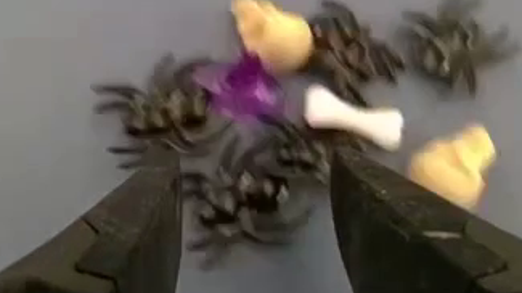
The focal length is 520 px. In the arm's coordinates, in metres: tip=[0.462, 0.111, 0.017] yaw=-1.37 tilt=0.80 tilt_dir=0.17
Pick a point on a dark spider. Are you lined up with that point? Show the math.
Dark spider: at (238, 197)
Spot straight below the gripper: (250, 197)
Gap right in the image ≈ -0.003 m
Gap up in the image ≈ 0.000 m
Image right, in the arm's axes = (cos(yaw), sin(yaw)) = (cos(-1.37), sin(-1.37)) = (0.199, -0.980)
Image up, in the arm's axes = (-sin(yaw), cos(yaw)) = (0.980, 0.199)
Move = gap right × image right + gap up × image up = -0.003 × (0.199, -0.980) + 0.000 × (0.980, 0.199) = (-0.001, 0.003) m
New position = tip + move = (0.462, 0.111) + (-0.001, 0.003) = (0.461, 0.114) m
Distance to move = √((-0.001)² + 0.003²) = 0.003 m
Lined up (within 0.02 m)? 0.003 < 0.02, so yes
